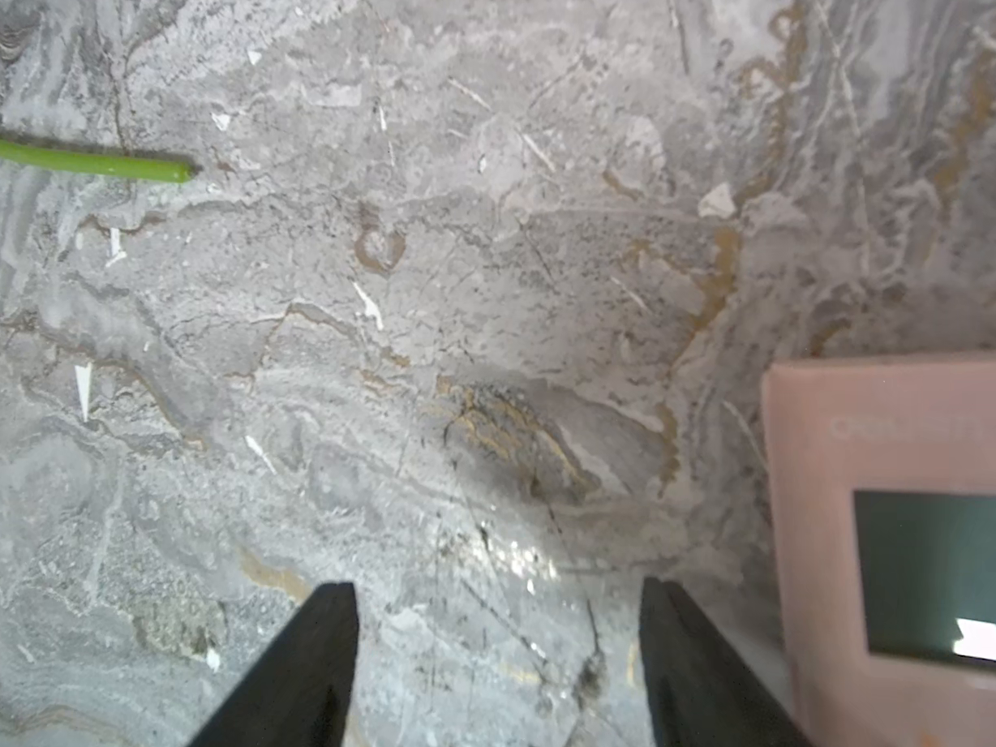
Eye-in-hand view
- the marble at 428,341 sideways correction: Left by 1.9 centimeters.
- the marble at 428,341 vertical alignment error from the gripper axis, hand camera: Up by 2.2 centimeters.
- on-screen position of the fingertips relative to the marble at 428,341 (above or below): Below.
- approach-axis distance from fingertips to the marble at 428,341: 4.9 centimeters.
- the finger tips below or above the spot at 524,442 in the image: Below.
